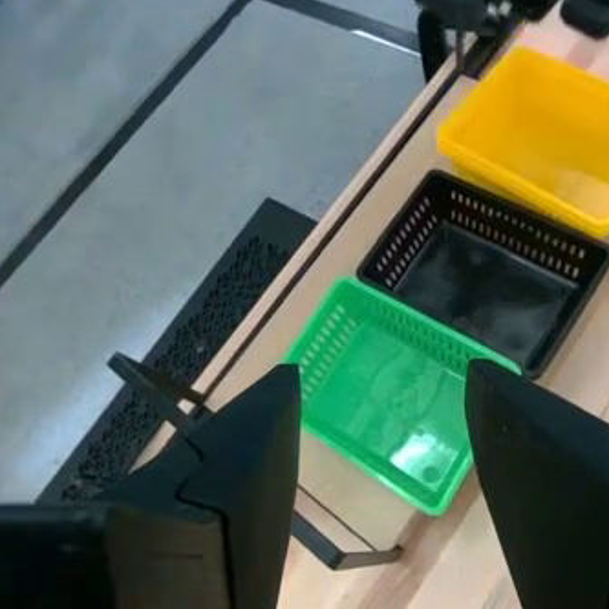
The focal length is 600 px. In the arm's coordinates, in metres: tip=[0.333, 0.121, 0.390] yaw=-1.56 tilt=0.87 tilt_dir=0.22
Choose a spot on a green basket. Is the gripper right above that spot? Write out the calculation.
Green basket: at (379, 355)
Where the gripper would land: (467, 551)
Error right in the image ≈ -0.051 m
Error up in the image ≈ 0.143 m
Image right, in the arm's axes = (cos(yaw), sin(yaw)) = (cos(-1.56), sin(-1.56)) = (0.011, -1.000)
Image up, in the arm's axes = (-sin(yaw), cos(yaw)) = (1.000, 0.011)
Move = error right × image right + error up × image up = -0.051 × (0.011, -1.000) + 0.143 × (1.000, 0.011) = (0.142, 0.053) m
Goal = tip + move = (0.333, 0.121) + (0.142, 0.053) = (0.475, 0.174) m
Distance to move = √(0.142² + 0.053²) = 0.152 m
Lined up (within 0.02 m)? 0.152 ≥ 0.02, so no
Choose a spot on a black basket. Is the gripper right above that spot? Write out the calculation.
Black basket: at (492, 269)
Where the gripper would land: (467, 551)
Error right in the image ≈ 0.046 m
Error up in the image ≈ 0.211 m
Image right, in the arm's axes = (cos(yaw), sin(yaw)) = (cos(-1.56), sin(-1.56)) = (0.011, -1.000)
Image up, in the arm's axes = (-sin(yaw), cos(yaw)) = (1.000, 0.011)
Move = error right × image right + error up × image up = 0.046 × (0.011, -1.000) + 0.211 × (1.000, 0.011) = (0.212, -0.044) m
Goal = tip + move = (0.333, 0.121) + (0.212, -0.044) = (0.545, 0.077) m
Distance to move = √(0.212² + (-0.044)²) = 0.217 m
Lined up (within 0.02 m)? 0.217 ≥ 0.02, so no
